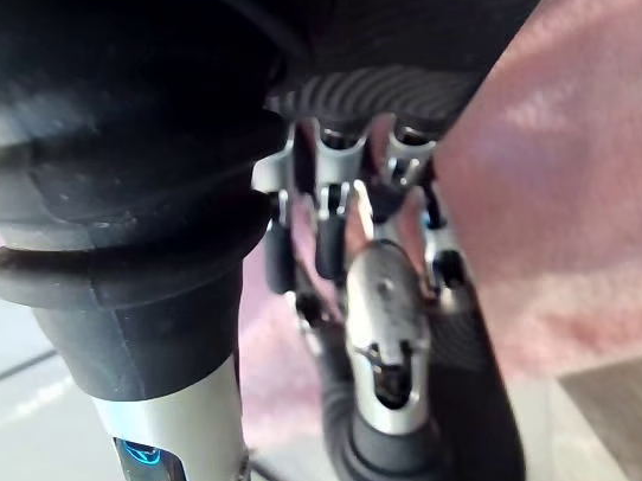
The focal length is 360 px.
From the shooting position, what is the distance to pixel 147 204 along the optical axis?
4.9 centimetres

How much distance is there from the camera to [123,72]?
40 mm

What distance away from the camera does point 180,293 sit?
0.058 meters

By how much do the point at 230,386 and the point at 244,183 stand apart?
50 millimetres

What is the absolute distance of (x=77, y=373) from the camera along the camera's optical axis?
0.226 feet

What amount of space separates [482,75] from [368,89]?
24 millimetres

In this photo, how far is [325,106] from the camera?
0.263ft

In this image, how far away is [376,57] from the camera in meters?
0.067

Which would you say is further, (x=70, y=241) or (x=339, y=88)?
(x=339, y=88)

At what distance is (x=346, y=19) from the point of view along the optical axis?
2.24 inches

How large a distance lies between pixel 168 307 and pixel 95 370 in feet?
0.071

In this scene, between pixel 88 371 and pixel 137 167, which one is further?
pixel 88 371

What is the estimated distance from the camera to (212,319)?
2.75 inches

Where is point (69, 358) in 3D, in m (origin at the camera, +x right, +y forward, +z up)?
(-0.049, 0.067, -0.023)

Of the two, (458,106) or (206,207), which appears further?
(458,106)

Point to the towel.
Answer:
[576,172]

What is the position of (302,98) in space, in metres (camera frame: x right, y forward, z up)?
(-0.004, 0.078, 0.030)

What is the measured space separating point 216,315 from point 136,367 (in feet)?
0.058
